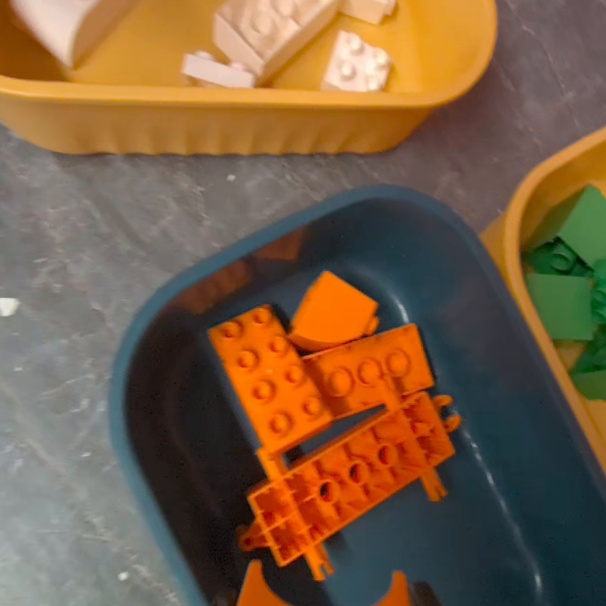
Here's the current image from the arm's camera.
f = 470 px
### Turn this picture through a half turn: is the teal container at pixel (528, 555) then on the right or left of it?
left

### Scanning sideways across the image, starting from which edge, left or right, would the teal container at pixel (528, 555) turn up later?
left

